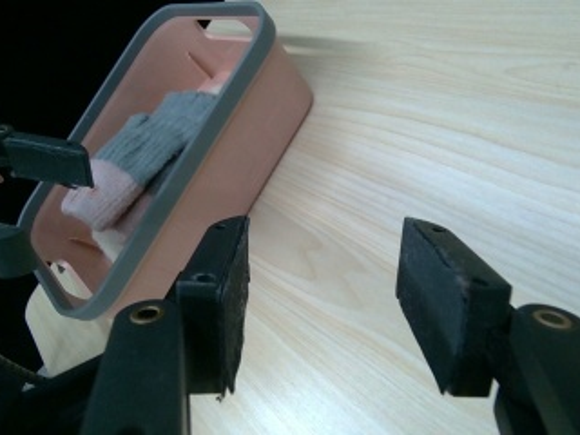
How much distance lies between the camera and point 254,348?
28.3cm

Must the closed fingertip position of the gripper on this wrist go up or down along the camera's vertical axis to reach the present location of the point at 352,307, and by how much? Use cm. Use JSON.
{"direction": "down", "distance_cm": 5.1}

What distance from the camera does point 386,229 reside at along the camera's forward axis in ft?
0.864

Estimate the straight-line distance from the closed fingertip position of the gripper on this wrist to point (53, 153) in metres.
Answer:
0.158

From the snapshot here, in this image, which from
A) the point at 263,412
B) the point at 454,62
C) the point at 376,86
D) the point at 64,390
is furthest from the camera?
the point at 376,86

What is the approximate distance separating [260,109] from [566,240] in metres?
0.214

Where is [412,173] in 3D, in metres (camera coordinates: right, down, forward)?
(0.083, -0.030, 0.270)

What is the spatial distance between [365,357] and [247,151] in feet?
0.566

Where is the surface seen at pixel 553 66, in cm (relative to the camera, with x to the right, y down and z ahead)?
(16.4, -9.4, 24.5)

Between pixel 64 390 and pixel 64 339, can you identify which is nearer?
pixel 64 390

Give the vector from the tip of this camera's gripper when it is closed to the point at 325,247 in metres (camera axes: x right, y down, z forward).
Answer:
(0.018, 0.015, 0.172)

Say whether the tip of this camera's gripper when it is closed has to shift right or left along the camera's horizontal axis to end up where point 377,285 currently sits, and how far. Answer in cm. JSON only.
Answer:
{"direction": "right", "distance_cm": 4.8}

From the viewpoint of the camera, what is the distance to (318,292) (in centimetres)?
27.3

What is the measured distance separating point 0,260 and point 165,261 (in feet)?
0.444

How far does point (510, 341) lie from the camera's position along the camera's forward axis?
2.55 inches

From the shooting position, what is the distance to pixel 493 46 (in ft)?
0.897

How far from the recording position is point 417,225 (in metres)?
0.084

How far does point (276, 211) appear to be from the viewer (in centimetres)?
32.3

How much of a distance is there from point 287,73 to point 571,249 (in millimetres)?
224

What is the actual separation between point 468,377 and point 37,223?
16.34 inches

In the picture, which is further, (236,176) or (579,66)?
(236,176)

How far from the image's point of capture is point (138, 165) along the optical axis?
1.053ft

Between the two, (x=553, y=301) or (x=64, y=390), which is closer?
(x=64, y=390)

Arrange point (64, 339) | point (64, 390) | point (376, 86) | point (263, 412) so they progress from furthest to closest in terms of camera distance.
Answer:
1. point (64, 339)
2. point (376, 86)
3. point (263, 412)
4. point (64, 390)

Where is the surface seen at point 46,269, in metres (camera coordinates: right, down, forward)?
(-0.207, 0.044, 0.331)

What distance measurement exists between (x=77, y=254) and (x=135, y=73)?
0.636ft

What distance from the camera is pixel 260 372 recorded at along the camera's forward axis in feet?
0.895
